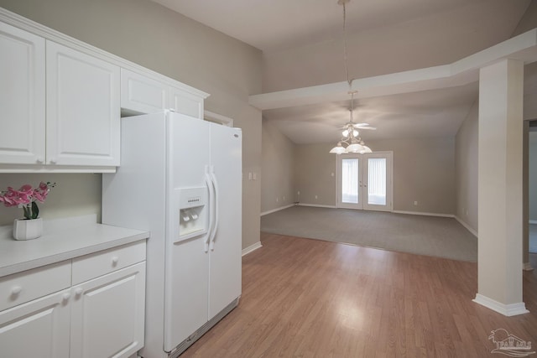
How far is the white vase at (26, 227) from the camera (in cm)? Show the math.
Opposite edges: (13, 229), (43, 229)
Actual span: about 18.1 cm
Span in the image = 43 - 13 = 30 px
Focal length: about 230 px
Depth = focal length * actual span / span in the image = 230 * 18.1 / 30 = 138.8 cm
